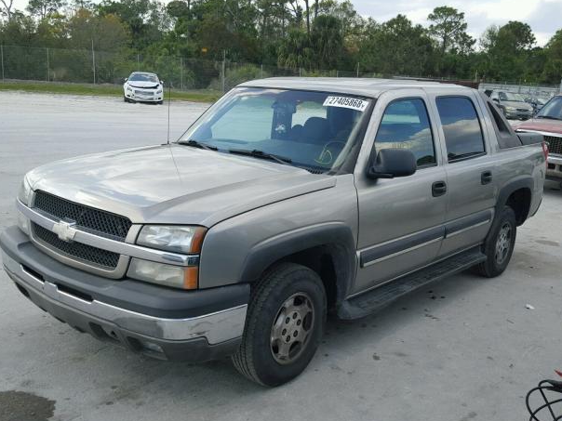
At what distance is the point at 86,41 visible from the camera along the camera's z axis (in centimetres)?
4814

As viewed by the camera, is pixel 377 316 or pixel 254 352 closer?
pixel 254 352

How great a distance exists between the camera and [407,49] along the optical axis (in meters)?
68.7

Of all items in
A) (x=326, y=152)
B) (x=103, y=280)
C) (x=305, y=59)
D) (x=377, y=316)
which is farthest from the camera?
(x=305, y=59)

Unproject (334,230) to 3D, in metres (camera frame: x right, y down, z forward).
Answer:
(0.32, 0.12, 3.64)

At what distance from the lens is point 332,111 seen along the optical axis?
13.9 feet

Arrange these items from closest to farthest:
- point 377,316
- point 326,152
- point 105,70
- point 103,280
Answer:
point 103,280, point 326,152, point 377,316, point 105,70

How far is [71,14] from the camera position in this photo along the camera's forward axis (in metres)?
63.5

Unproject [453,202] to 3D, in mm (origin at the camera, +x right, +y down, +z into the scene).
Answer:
(1355, -66, 4786)

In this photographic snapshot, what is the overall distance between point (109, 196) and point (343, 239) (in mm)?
1412

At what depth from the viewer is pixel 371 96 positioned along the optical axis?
424 cm

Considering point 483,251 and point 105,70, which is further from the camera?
point 105,70

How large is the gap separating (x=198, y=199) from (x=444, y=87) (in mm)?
2796

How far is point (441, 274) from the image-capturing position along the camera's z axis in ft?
16.0

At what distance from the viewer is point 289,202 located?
3.43 meters

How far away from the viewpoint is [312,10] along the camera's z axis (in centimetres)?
7392

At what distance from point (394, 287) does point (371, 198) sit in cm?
86

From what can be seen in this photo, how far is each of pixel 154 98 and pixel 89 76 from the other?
13.5m

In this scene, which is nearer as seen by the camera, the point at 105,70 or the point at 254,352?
the point at 254,352

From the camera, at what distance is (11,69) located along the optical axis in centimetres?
3753

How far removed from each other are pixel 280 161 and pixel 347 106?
0.63 m

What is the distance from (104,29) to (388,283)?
168 feet

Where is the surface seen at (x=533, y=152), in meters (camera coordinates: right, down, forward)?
(2.50, -0.57, 6.04)
